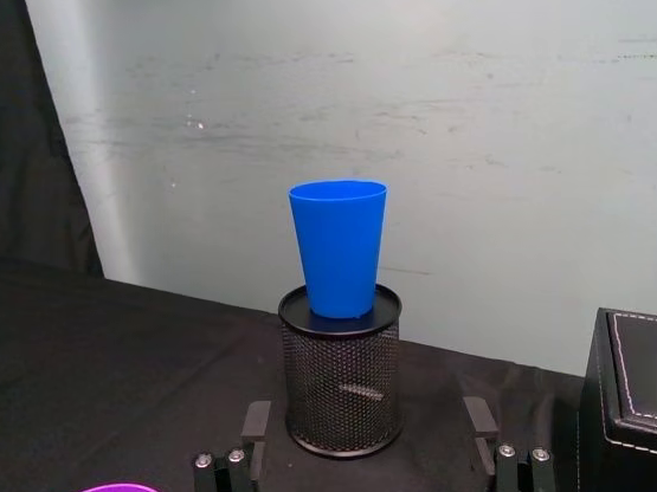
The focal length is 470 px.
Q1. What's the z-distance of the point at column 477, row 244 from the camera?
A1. Looks like 27 in.

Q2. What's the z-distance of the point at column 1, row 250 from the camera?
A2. Looks like 33 in.

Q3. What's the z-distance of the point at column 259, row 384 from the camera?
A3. Looks like 16 in.

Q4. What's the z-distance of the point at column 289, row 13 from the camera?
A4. Looks like 28 in.

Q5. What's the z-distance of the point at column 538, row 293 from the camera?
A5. Looks like 27 in.

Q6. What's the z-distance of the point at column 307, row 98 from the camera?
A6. Looks like 29 in.

